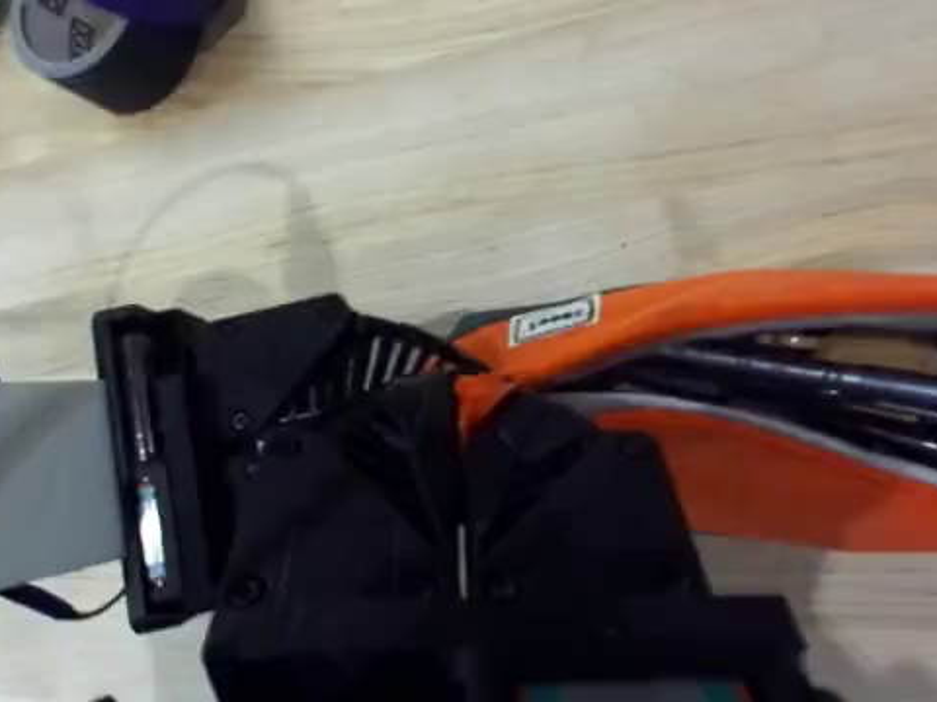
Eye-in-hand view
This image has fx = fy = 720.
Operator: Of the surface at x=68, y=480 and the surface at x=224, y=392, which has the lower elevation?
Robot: The surface at x=224, y=392
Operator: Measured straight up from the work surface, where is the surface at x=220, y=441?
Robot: Approx. 123 millimeters
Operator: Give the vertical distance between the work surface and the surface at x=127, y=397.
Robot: Approx. 142 millimeters
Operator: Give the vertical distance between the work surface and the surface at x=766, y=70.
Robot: Approx. 0 millimeters
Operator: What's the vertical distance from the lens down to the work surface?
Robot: Approx. 316 millimeters
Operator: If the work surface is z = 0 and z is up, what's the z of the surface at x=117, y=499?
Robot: Approx. 144 millimeters
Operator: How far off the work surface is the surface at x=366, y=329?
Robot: Approx. 102 millimeters
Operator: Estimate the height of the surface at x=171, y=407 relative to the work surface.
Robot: Approx. 138 millimeters
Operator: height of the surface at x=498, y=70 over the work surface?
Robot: Approx. 0 millimeters
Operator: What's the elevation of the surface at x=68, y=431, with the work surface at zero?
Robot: Approx. 158 millimeters
